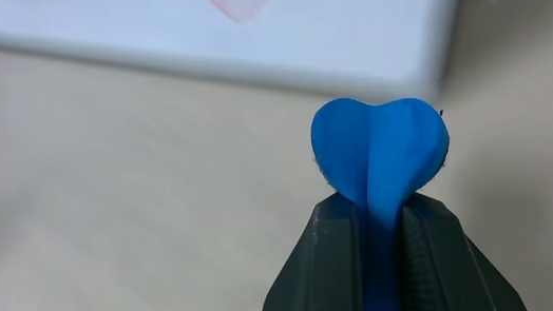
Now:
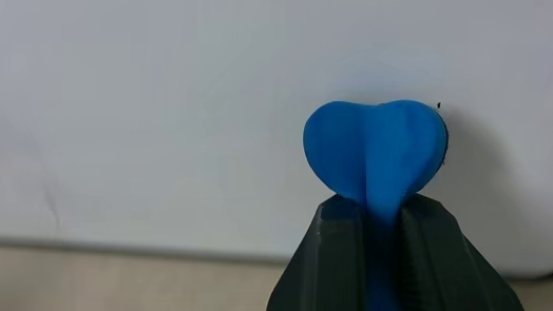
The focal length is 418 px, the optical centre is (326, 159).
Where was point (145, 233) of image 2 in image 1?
[111, 47]
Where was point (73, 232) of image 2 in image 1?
[49, 41]
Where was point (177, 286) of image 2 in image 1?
[134, 94]
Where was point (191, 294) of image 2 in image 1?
[144, 101]
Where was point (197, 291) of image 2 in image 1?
[150, 100]
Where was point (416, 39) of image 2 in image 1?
out of view
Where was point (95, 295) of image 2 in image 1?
[64, 96]
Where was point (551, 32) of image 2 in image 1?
out of view
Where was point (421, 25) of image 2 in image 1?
out of view
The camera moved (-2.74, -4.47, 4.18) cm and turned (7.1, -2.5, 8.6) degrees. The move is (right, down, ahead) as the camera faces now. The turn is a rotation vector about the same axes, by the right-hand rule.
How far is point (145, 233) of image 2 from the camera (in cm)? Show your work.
In image 1: (111, 47)
Lens distortion: small
With the camera's turn undone = (111, 47) rotated by (-7.1, 2.5, -8.6) degrees = (128, 133)
Disparity in y = 133 - 233 = -100 px
Pixels from centre = 133 - 159 = -26 px
Depth = (focal length * move down - pixels from centre * move ahead) / disparity = (418 * (-4.47) - (-26) * 4.18) / (-100) = (-1868.46 - (-108.68)) / (-100) = -1759.78 / (-100) = 17.6 cm
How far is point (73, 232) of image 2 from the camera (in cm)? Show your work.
In image 1: (49, 41)
Lens distortion: small
With the camera's turn undone = (49, 41) rotated by (-7.1, 2.5, -8.6) degrees = (70, 136)
Disparity in y = 136 - 232 = -96 px
Pixels from centre = 136 - 159 = -23 px
Depth = (focal length * move down - pixels from centre * move ahead) / disparity = (418 * (-4.47) - (-23) * 4.18) / (-96) = (-1868.46 - (-96.14)) / (-96) = -1772.32 / (-96) = 18.5 cm
